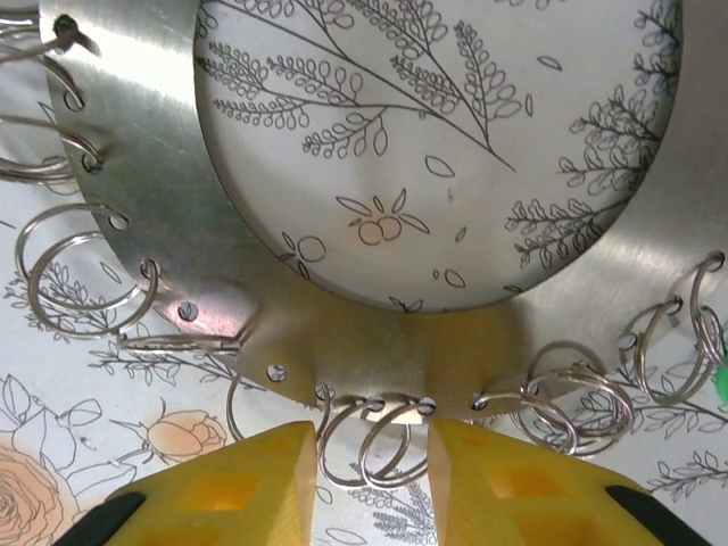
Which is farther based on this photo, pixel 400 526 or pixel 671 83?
pixel 400 526

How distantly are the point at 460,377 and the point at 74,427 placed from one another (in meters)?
0.094

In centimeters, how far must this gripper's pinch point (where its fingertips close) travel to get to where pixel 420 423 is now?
1.7

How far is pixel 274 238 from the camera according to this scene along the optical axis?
0.092 m

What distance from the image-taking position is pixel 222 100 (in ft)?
0.275

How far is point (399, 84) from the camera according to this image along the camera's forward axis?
0.083 m

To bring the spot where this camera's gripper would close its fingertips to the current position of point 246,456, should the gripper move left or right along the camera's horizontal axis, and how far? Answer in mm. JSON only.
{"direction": "left", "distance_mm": 22}

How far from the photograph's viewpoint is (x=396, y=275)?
9.4 cm

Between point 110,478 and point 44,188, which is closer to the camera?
point 44,188

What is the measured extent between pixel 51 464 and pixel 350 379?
0.080 m

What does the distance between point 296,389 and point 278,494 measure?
3.9 centimetres

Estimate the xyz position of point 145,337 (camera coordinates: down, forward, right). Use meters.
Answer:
(0.015, 0.099, -0.050)

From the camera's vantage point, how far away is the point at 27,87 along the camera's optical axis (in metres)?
0.083

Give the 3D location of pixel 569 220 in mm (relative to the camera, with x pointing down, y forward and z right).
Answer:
(-11, 90, 41)

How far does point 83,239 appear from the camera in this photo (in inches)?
3.64

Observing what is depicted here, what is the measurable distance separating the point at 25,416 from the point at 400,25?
12.2cm

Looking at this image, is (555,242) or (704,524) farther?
(704,524)

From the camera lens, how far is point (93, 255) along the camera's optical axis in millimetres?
94

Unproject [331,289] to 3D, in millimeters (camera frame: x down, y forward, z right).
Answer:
(4, 95, -8)

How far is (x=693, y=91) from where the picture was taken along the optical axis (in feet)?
0.271

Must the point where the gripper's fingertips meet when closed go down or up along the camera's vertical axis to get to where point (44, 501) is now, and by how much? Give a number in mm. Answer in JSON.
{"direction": "down", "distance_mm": 24}

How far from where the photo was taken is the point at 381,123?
3.34 inches

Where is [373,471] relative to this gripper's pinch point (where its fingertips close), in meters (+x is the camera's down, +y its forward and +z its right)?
(0.014, 0.017, 0.000)

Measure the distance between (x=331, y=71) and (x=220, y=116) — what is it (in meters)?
0.023

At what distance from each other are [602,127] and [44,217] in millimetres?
113
